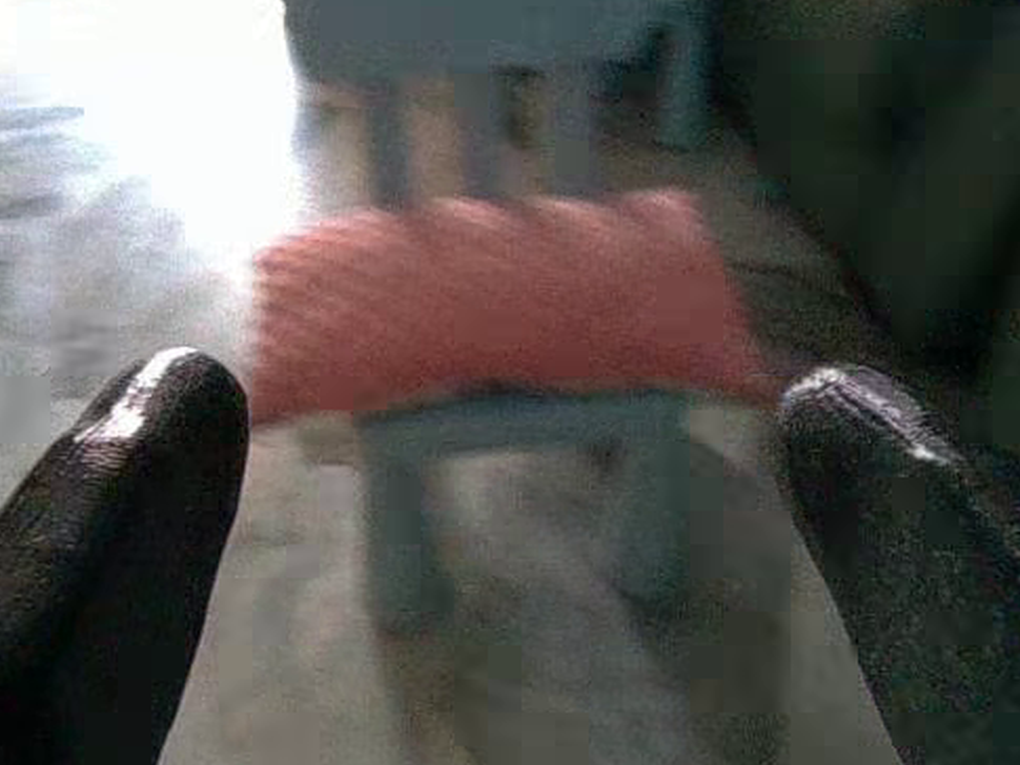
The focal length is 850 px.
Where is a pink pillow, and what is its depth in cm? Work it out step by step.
Position in the image: (385, 309)
Edge pixels: (260, 316), (733, 294)
Apparent size = √((733 - 260)² + (316 - 294)²) = 474 px
Real size ≈ 40.5 cm
Distance from the camera = focal length × real size / apparent size = 850 × 40.5 / 474 = 72.6 cm
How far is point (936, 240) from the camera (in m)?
0.984
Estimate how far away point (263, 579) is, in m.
0.952
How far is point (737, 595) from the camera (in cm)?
90.8
